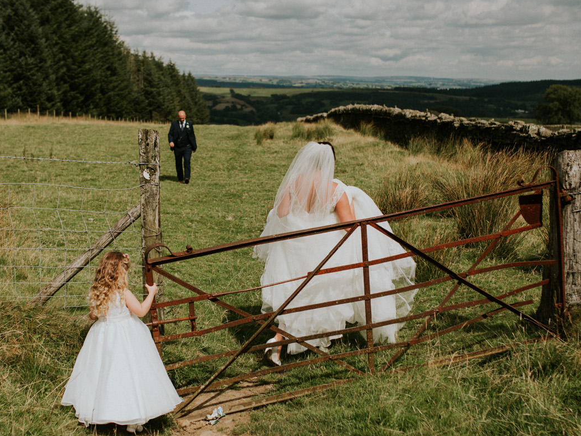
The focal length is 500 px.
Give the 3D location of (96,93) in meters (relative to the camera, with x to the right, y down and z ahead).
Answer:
(-19.42, -12.43, 48.99)

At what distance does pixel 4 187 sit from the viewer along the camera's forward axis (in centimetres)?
856

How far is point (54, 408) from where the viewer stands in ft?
10.8

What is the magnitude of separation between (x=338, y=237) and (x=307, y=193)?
491 mm

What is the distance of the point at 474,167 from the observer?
919cm

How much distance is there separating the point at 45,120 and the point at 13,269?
26250 millimetres

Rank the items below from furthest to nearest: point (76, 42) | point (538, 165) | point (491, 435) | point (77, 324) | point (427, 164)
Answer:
point (76, 42), point (427, 164), point (538, 165), point (77, 324), point (491, 435)

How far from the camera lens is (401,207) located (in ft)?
27.8

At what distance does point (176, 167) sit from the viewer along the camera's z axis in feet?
43.4

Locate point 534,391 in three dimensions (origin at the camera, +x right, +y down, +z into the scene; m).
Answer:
(1.52, 1.08, 3.25)

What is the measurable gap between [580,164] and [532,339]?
1.41 meters

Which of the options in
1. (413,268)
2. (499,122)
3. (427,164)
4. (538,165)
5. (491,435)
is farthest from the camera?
(499,122)

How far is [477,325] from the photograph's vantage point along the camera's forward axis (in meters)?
4.93

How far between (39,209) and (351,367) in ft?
24.6

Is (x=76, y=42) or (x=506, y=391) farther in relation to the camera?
(x=76, y=42)

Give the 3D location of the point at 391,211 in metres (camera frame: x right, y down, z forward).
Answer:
(1.67, -0.11, 8.50)

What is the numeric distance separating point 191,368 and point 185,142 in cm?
913

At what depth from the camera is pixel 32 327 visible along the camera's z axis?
3873 mm

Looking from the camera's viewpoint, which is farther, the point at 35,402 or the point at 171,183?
the point at 171,183

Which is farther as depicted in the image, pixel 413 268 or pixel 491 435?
pixel 413 268

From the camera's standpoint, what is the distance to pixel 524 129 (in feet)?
43.3

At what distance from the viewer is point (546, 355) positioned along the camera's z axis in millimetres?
3721

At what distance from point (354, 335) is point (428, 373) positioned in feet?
4.30
